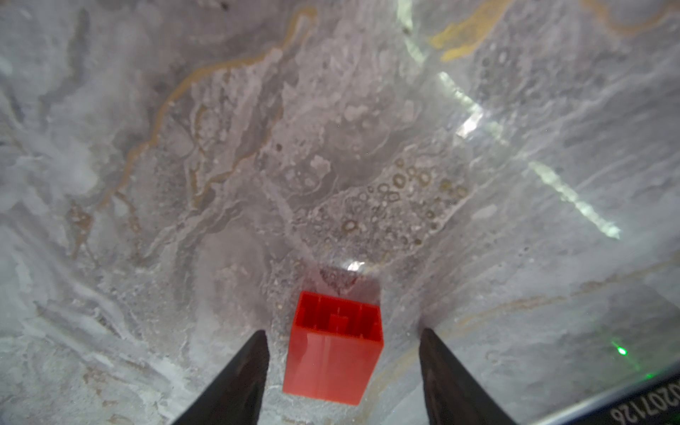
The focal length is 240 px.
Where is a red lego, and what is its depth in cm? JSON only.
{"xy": [336, 344], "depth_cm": 8.1}
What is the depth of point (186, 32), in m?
0.057
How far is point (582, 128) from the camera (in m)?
0.062
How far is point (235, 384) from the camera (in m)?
0.069
